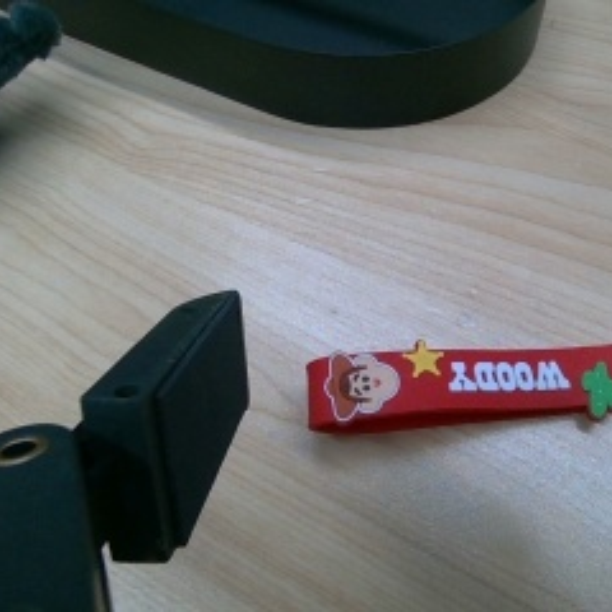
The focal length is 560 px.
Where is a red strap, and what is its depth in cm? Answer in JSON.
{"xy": [422, 388], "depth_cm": 13.4}
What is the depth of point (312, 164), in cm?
19.3
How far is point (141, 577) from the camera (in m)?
0.123
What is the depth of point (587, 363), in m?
0.146
